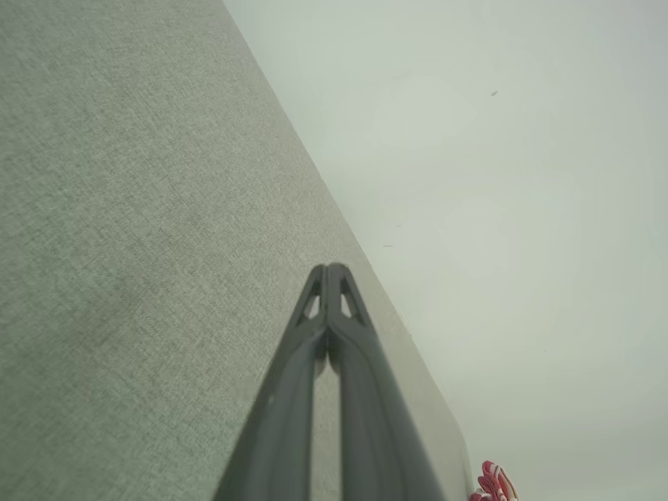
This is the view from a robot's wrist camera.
Q1. Determine whether the spot at x=89, y=364 or the spot at x=348, y=171 is closer to the camera.
A. the spot at x=348, y=171
B. the spot at x=89, y=364
A1. B.

Q2. In this picture, how far from the camera is the spot at x=594, y=358?
A. 13.8 in
B. 60.9 in
C. 29.0 in
A2. C.

Q3. Could you estimate how far the spot at x=317, y=54 is from the camera?
A. 11.4 in
B. 6.5 in
C. 20.1 in
D. 3.7 in
A3. C.

Q4. Which is the more faraway one, the spot at x=562, y=76 or the spot at x=94, y=369?
A. the spot at x=94, y=369
B. the spot at x=562, y=76
A4. B.

Q5. distance from camera to the spot at x=213, y=341?
A. 7.3 in
B. 41.5 in
C. 13.0 in
D. 23.2 in
A5. A.

Q6. What's the length of the vector from the spot at x=317, y=54 to the spot at x=562, y=76?
A. 27.8 in
B. 14.2 in
C. 7.2 in
D. 54.7 in
A6. B.

